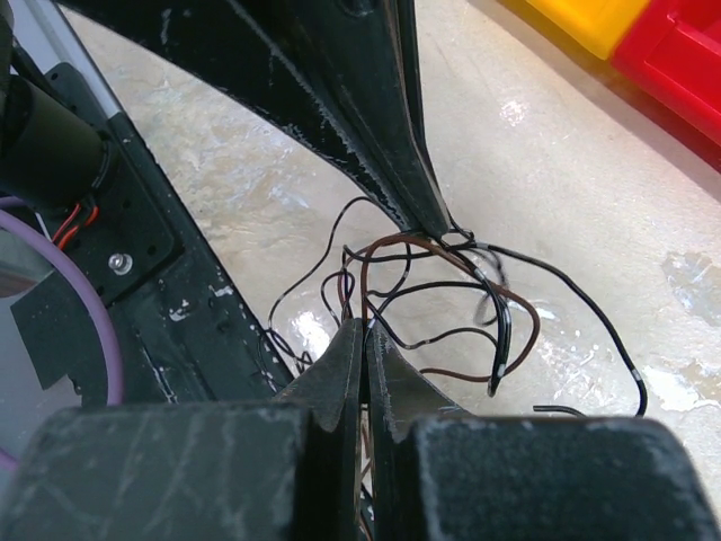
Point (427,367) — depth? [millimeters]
223 mm or so.
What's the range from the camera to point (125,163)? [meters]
Point (125,163) sits about 0.289 m away.
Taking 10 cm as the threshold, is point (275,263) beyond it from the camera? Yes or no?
Yes
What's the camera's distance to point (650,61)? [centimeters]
Roughly 20.5 cm from the viewpoint.
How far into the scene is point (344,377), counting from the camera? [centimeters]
9.4 cm, roughly.
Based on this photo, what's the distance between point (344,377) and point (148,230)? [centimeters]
roughly 22.6 cm
